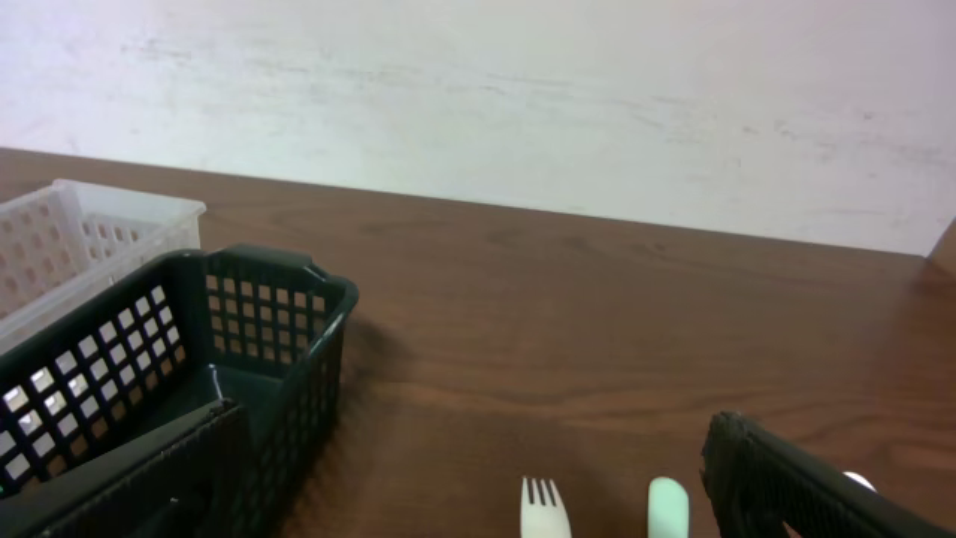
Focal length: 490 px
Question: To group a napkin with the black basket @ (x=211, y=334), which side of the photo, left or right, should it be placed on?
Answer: left

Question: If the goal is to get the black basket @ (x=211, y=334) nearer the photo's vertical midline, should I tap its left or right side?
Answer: left

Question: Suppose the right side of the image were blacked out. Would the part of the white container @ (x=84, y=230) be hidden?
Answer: no

